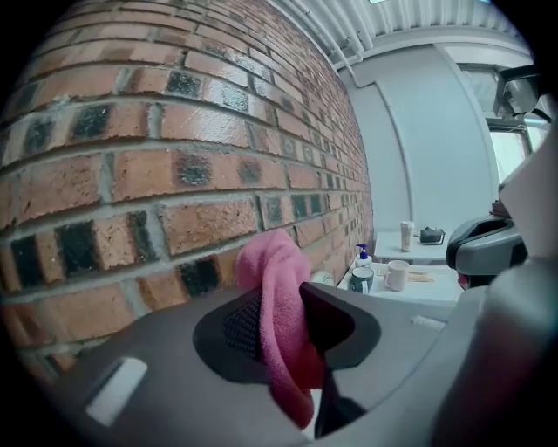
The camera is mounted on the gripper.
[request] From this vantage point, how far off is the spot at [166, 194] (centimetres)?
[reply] 10.4 centimetres
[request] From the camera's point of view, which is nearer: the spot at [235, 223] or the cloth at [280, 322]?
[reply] the cloth at [280, 322]
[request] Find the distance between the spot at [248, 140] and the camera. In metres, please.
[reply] 0.172 metres
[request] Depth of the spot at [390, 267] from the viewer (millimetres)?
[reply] 382 millimetres
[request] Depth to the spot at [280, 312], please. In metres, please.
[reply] 0.080 metres
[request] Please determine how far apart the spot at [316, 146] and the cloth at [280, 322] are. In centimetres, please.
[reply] 38.9 centimetres
